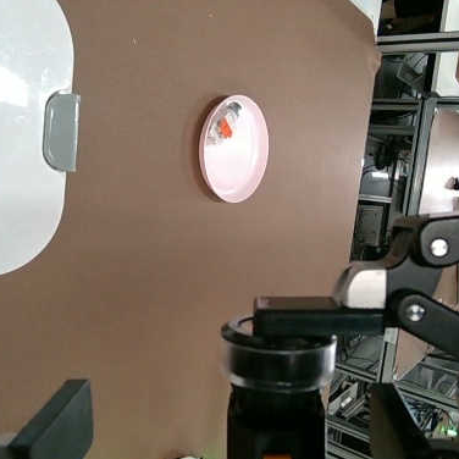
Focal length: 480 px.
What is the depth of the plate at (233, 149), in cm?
81.2
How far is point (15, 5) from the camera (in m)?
0.344
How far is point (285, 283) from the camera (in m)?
1.065
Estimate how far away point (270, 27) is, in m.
0.870
